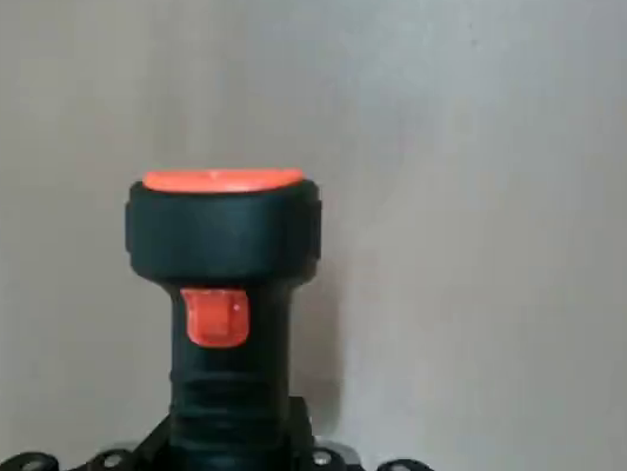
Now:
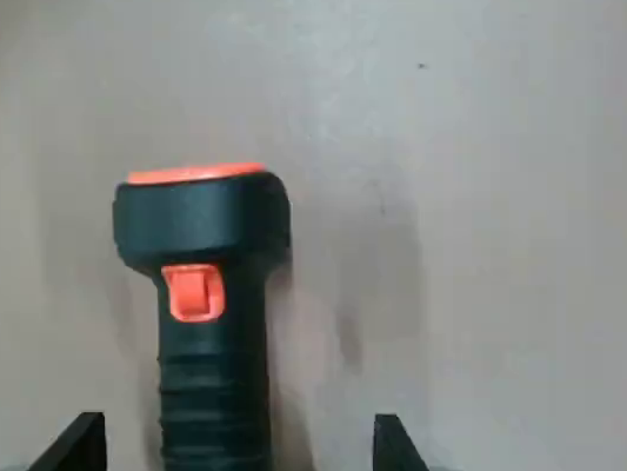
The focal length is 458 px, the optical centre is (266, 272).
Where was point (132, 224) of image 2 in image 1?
moved
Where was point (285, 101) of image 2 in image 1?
[354, 43]
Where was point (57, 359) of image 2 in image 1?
[107, 209]
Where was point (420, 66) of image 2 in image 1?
[476, 46]
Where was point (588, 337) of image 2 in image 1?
[527, 305]
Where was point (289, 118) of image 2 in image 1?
[353, 59]
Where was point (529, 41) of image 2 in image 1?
[574, 51]
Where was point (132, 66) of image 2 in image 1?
out of view
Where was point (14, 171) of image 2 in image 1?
[105, 37]
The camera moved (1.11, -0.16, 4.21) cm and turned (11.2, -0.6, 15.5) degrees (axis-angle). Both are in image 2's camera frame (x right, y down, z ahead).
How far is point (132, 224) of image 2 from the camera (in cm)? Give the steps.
Same point in image 1: it moved, so can't triangulate
Depth by eye: about 13.0 cm
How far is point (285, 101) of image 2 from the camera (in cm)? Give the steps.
Same point in image 1: (354, 43)
Lens distortion: small
Without the rotation = (354, 43) rotated by (-11.2, 0.6, -15.5) degrees = (304, 131)
Parallax in y = 131 - 101 = 30 px
Pixels from centre = 131 - 272 = -141 px
Depth = (focal length * move down - pixels from centre * move ahead) / parallax = (458 * (-0.16) - (-141) * 4.21) / 30 = (-73.28 - (-593.61)) / 30 = 520.33 / 30 = 17.3 cm
